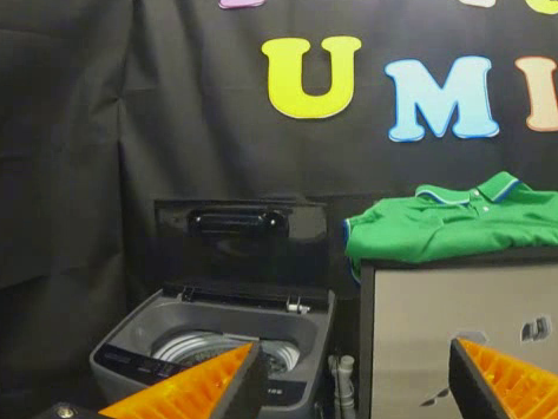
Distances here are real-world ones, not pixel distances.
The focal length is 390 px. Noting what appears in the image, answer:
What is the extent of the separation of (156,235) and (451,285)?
0.626 metres

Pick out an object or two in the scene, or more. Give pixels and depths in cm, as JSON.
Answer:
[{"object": "green polo shirt", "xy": [497, 220], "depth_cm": 37.8}, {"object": "pale cabinet", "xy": [419, 336], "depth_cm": 38.4}]

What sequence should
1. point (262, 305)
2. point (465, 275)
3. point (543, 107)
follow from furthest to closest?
point (543, 107) → point (262, 305) → point (465, 275)

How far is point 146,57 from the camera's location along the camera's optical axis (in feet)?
3.692

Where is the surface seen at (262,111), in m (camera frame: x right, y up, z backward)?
(-0.063, 0.364, -1.232)

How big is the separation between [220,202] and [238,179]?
0.505 metres

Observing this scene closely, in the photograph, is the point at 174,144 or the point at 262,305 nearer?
the point at 262,305

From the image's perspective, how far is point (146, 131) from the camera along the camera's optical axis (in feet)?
3.851

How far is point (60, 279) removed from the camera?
969 mm

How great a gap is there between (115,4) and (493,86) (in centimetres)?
133.0

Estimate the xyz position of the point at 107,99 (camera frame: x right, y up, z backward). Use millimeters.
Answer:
(-569, 384, -1120)

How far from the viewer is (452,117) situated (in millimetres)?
1131

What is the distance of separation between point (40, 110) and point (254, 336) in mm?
844

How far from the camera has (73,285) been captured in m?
1.017

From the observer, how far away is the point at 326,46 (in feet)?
3.890

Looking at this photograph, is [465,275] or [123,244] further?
[123,244]

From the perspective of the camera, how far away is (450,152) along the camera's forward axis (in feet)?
3.737

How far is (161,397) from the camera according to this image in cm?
10.5
